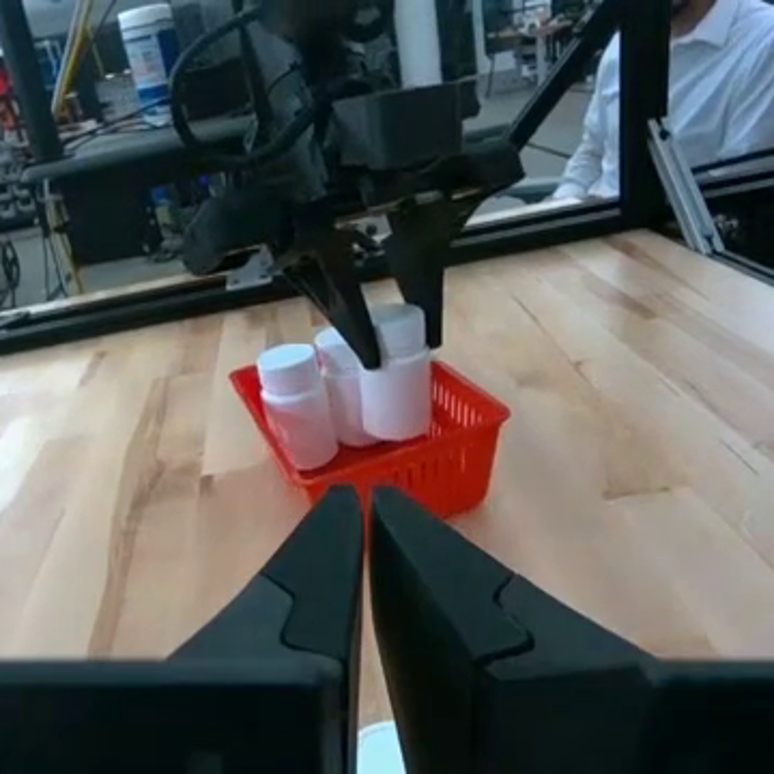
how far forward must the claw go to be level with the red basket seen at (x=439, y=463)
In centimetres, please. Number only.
21.5
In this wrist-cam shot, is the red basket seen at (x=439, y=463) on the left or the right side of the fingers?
right
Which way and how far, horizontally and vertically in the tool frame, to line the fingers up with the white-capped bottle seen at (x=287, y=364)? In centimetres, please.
left by 1.9, down by 6.1
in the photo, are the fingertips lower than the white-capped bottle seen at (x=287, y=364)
yes
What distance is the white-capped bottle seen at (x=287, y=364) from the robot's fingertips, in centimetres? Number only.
27.9
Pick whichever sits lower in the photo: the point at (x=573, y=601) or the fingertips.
the point at (x=573, y=601)
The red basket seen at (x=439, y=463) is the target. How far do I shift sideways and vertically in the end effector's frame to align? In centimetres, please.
right by 5.8, down by 9.4
